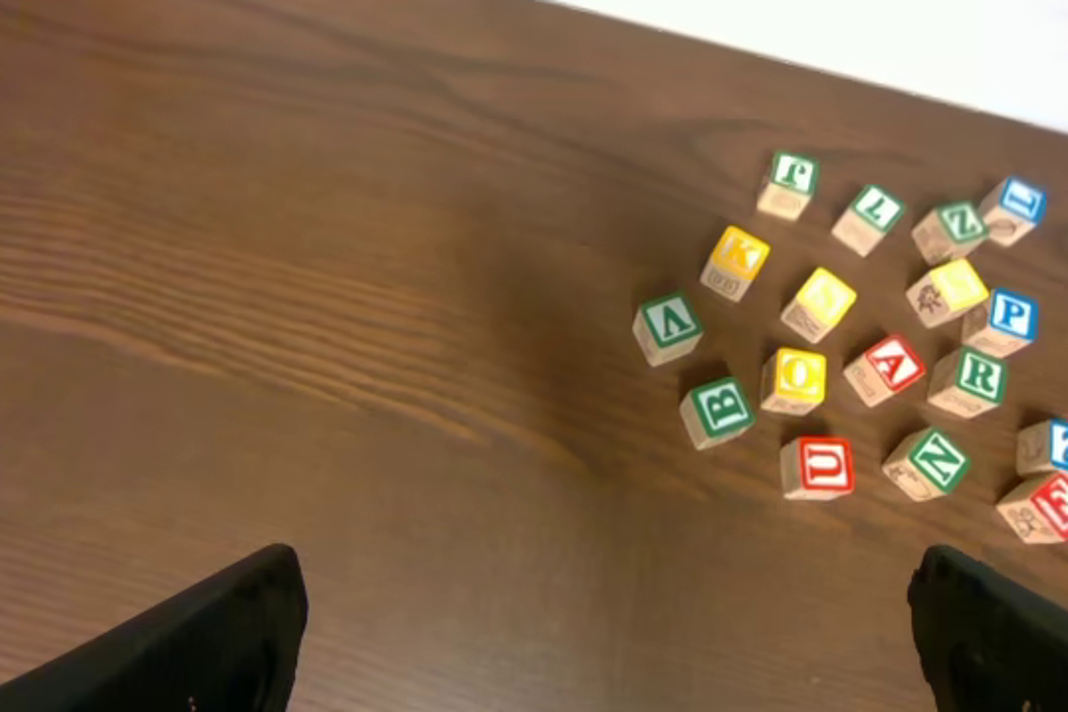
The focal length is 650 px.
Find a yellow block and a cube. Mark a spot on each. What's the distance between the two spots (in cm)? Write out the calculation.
Yellow block: pixel (742, 252), depth ≈ 40.4 cm
Cube: pixel (926, 465), depth ≈ 36.6 cm
Difference in the image plane ≈ 16.0 cm
Depth difference = 40.4 - 36.6 = 3.8 cm
Straight-line distance = √(difference in the image plane² + depth difference²) = √(16.0² + 3.8²) = 16.4 cm
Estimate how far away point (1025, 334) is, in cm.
40.2
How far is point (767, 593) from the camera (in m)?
0.36
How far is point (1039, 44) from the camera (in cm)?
44.9
